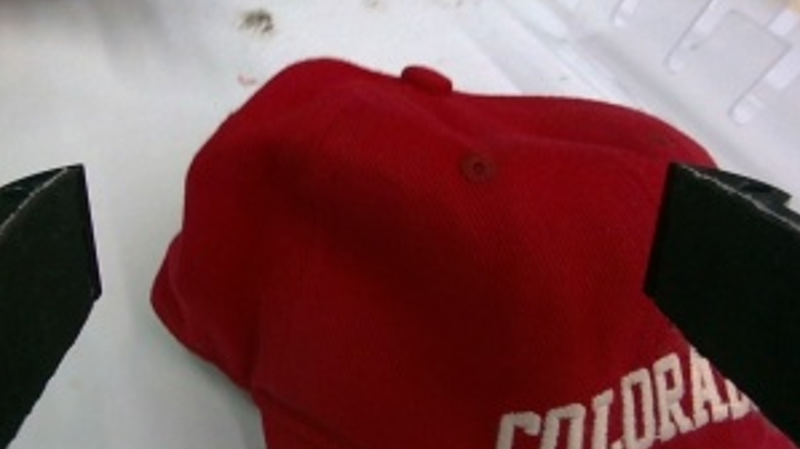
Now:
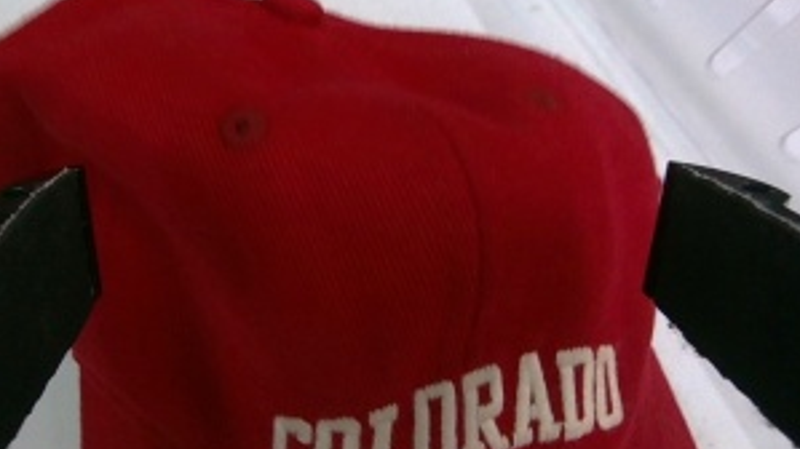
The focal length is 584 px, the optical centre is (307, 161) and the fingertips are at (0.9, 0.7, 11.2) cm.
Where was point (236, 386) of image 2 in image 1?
[456, 399]
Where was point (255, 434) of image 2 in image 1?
[479, 435]
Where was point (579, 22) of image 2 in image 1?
[603, 88]
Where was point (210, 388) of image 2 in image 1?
[428, 406]
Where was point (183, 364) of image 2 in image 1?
[401, 386]
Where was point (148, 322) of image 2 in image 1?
[367, 350]
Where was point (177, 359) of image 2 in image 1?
[396, 382]
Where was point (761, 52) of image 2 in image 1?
[776, 101]
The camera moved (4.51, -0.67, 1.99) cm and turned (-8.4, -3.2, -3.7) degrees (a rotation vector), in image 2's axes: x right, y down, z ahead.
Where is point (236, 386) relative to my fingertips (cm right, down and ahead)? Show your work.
Match in image 1: (456, 399)
Lens distortion: small
Without the rotation = (456, 399) rotated by (8.4, 3.2, 3.7) degrees = (471, 317)
Parallax in x = 471 - 236 = 235 px
Pixels from centre = 471 - 307 = 164 px
Depth = (focal length · move right - pixels from centre · move ahead) / parallax = (584 · 4.51 - 164 · 1.99) / 235 = (2633.84 - 326.36) / 235 = 2307.48 / 235 = 9.8 cm
Right of the camera = (x - centre x) · depth / focal length = (236 - 307) · 9.8 / 584 = -1.2 cm
Down from the camera = (y - centre y) · depth / focal length = (386 - 161) · 9.8 / 584 = 3.8 cm
From the fingertips = (right, down, depth) - fingertips = (-1.2, 3.8, 9.8) - (0.9, 0.7, 11.2) = (-2.1, 3.1, -1.4) cm
If I closed now, would that point be between the fingertips? no
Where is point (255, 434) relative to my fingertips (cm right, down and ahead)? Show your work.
Match in image 1: (479, 435)
Lens distortion: small
Without the rotation = (479, 435) rotated by (8.4, 3.2, 3.7) degrees = (489, 351)
Parallax in x = 489 - 255 = 234 px
Pixels from centre = 489 - 307 = 182 px
Depth = (focal length · move right - pixels from centre · move ahead) / parallax = (584 · 4.51 - 182 · 1.99) / 234 = (2633.84 - 362.18) / 234 = 2271.66 / 234 = 9.7 cm
Right of the camera = (x - centre x) · depth / focal length = (255 - 307) · 9.7 / 584 = -0.9 cm
Down from the camera = (y - centre y) · depth / focal length = (434 - 161) · 9.7 / 584 = 4.5 cm
From the fingertips = (right, down, depth) - fingertips = (-0.9, 4.5, 9.7) - (0.9, 0.7, 11.2) = (-1.8, 3.8, -1.5) cm
If I closed now, would that point be between the fingertips? no
